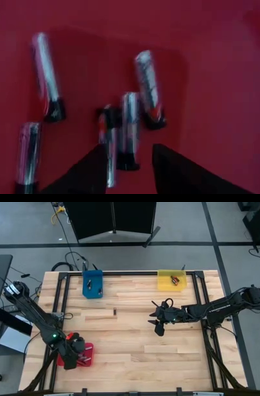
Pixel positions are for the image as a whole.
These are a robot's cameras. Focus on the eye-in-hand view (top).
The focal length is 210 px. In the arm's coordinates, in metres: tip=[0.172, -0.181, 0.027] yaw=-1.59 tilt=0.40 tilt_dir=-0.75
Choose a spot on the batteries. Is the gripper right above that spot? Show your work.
Batteries: at (124, 128)
Spot straight below the gripper: (115, 144)
Gap right in the image ≈ 0.006 m
Gap up in the image ≈ 0.010 m
Image right, in the arm's axes = (cos(yaw), sin(yaw)) = (cos(-1.59), sin(-1.59)) = (-0.019, -1.000)
Image up, in the arm's axes = (-sin(yaw), cos(yaw)) = (1.000, -0.019)
Move = gap right × image right + gap up × image up = 0.006 × (-0.019, -1.000) + 0.010 × (1.000, -0.019) = (0.010, -0.006) m
New position = tip + move = (0.172, -0.181) + (0.010, -0.006) = (0.182, -0.187) m
Length of the move = √(0.010² + (-0.006)²) = 0.012 m
Lined up (within 0.02 m)? 0.012 < 0.02, so yes
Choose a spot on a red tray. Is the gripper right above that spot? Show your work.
Red tray: at (224, 115)
Spot straight below the gripper: (115, 144)
Gap right in the image ≈ 0.085 m
Gap up in the image ≈ 0.018 m
Image right, in the arm's axes = (cos(yaw), sin(yaw)) = (cos(-1.59), sin(-1.59)) = (-0.019, -1.000)
Image up, in the arm's axes = (-sin(yaw), cos(yaw)) = (1.000, -0.019)
Move = gap right × image right + gap up × image up = 0.085 × (-0.019, -1.000) + 0.018 × (1.000, -0.019) = (0.016, -0.085) m
New position = tip + move = (0.172, -0.181) + (0.016, -0.085) = (0.188, -0.266) m
Length of the move = √(0.016² + (-0.085)²) = 0.086 m
Lined up (within 0.02 m)? 0.086 ≥ 0.02, so no
